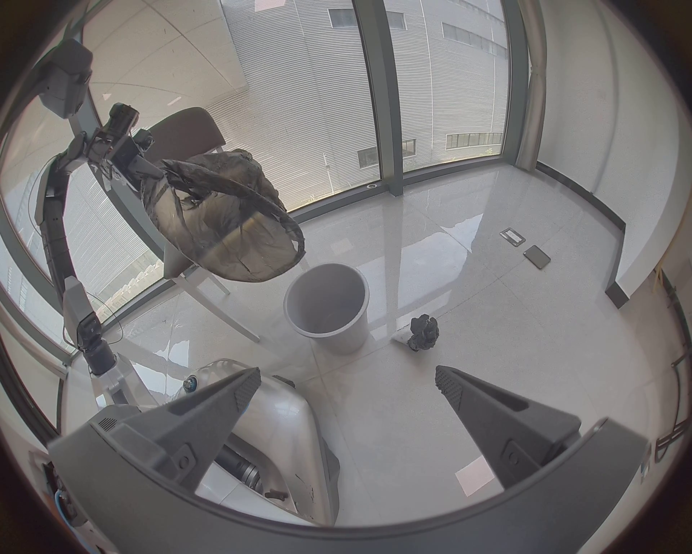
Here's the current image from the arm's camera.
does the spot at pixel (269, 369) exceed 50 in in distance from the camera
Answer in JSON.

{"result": false}

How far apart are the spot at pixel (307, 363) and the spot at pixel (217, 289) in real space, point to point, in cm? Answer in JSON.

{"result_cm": 70.2}

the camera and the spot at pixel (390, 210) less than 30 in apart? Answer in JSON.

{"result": false}

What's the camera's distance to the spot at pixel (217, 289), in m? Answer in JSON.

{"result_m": 0.914}

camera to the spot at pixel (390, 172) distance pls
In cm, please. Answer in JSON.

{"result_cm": 106.0}

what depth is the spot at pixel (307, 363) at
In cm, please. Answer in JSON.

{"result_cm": 60.3}

